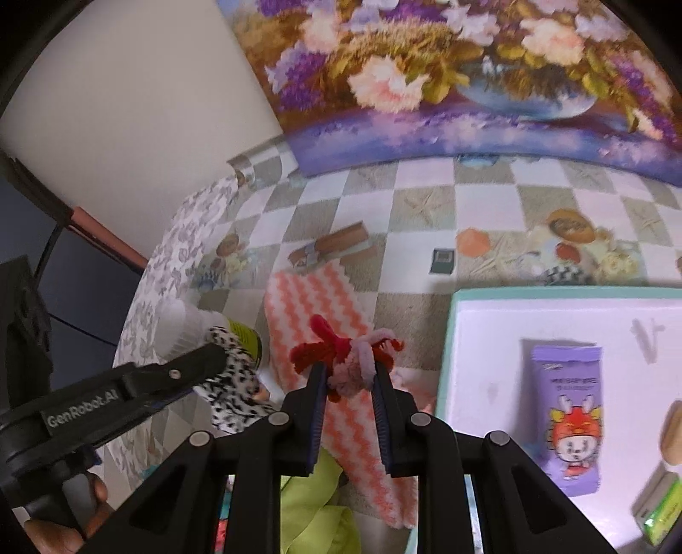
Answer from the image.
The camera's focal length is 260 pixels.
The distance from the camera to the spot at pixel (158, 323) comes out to 7.1 inches.
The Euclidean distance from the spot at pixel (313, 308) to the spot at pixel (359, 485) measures 6.0 inches.
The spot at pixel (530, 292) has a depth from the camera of 5.7 inches.
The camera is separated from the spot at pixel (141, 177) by 22.0 inches.
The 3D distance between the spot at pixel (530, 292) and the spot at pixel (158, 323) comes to 11.2 inches.
